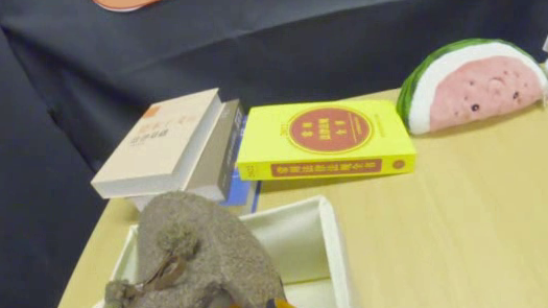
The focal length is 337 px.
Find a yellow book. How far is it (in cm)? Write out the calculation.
Position in the image: (326, 139)
Endpoints: (241, 144), (408, 135)
Apparent size = √((408 − 241)² + (144 − 135)²) = 167 px
Physical size ≈ 26.2 cm
Depth = focal length × physical size / apparent size = 337 × 26.2 / 167 = 52.9 cm
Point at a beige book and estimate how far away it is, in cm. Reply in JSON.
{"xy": [164, 142], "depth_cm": 52.9}
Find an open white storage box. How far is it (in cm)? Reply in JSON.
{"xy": [334, 262], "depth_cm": 21.8}
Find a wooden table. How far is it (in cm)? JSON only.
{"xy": [534, 262], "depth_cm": 27.6}
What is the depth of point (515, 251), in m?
0.303
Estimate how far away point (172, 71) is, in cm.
80.2
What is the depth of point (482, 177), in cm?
42.4
